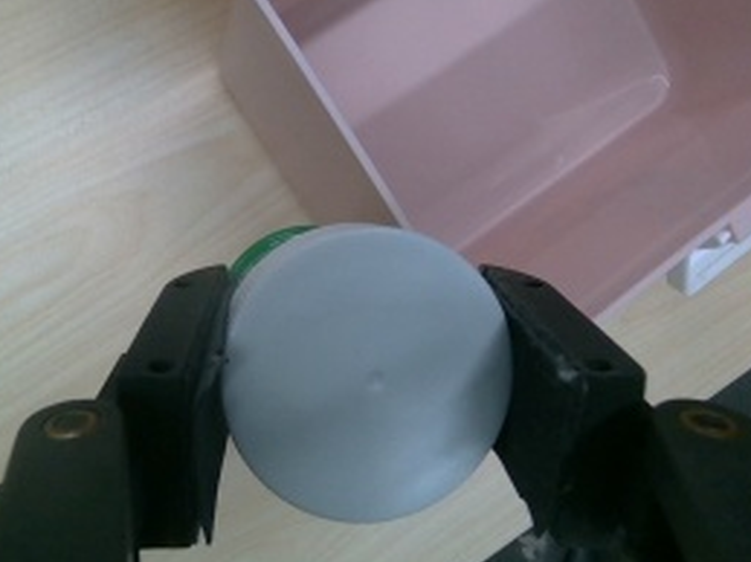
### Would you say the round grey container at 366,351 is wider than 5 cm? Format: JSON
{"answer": false}

